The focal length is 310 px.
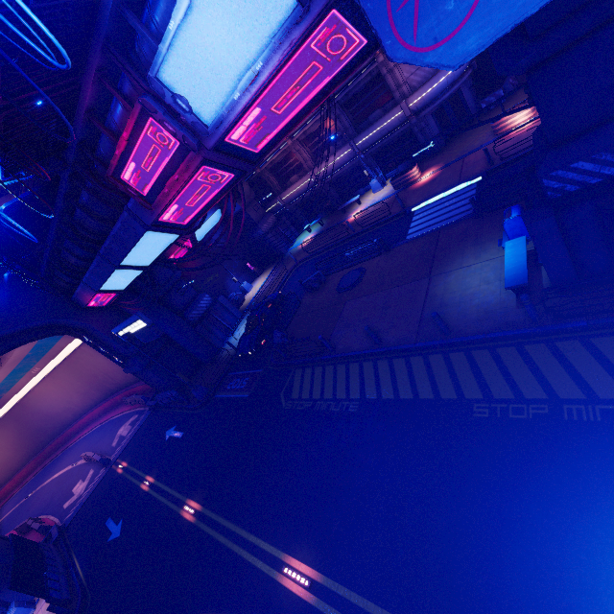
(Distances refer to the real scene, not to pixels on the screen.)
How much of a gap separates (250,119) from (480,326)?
30.6 ft

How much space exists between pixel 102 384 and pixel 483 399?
3849 centimetres

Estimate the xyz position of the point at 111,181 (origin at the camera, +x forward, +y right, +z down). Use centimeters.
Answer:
(967, -615, -394)

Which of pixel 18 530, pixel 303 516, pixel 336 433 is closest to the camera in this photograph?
pixel 303 516

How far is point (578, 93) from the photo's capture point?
672 cm

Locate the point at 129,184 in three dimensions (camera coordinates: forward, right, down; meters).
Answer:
(9.62, -5.54, -3.83)

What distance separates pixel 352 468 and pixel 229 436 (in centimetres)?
840

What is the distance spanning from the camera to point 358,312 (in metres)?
15.9

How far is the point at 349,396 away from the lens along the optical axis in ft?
40.6

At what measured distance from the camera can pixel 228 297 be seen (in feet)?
99.8

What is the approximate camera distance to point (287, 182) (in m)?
32.3

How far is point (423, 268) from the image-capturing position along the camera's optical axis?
48.6ft

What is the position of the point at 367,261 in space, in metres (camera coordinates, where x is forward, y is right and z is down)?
(19.19, 3.81, -2.85)

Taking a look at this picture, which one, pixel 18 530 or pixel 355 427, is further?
pixel 18 530

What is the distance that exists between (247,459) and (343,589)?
706 centimetres

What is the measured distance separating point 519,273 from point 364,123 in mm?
20975

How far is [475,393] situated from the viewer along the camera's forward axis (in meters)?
9.08

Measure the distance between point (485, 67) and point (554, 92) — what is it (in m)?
26.4

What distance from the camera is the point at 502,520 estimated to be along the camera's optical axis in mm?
6727

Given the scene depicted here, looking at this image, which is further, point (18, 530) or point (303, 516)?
point (18, 530)

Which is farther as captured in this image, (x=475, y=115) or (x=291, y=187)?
(x=291, y=187)

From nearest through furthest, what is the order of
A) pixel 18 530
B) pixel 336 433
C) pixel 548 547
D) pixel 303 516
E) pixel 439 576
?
pixel 548 547
pixel 439 576
pixel 303 516
pixel 336 433
pixel 18 530

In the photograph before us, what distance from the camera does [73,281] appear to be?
19906 millimetres
